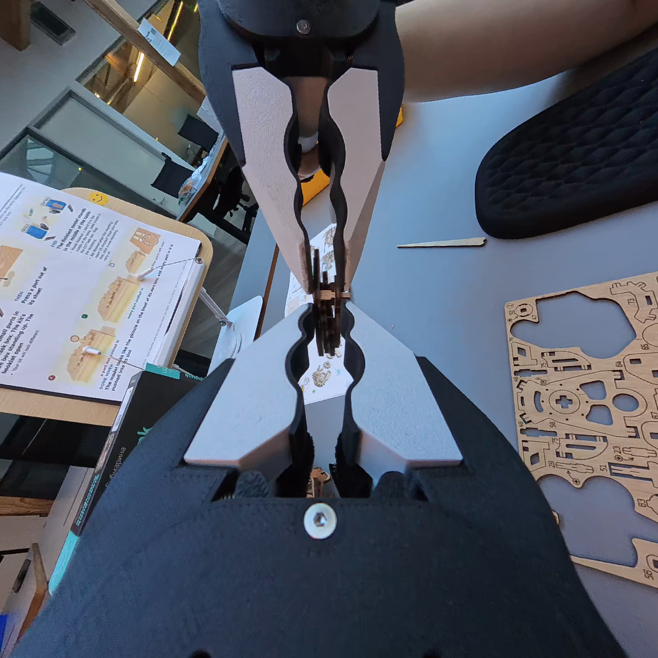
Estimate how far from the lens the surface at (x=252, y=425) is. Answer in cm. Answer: Estimated at 7.2 centimetres.
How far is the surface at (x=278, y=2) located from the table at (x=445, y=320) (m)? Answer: It comes to 0.234 metres.
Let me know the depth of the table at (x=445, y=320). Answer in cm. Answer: The depth is 26.0 centimetres.
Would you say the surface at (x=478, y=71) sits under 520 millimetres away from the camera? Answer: Yes.
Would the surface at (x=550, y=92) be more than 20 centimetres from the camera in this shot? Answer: Yes.
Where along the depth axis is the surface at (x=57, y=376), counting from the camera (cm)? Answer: 34.7 centimetres from the camera.
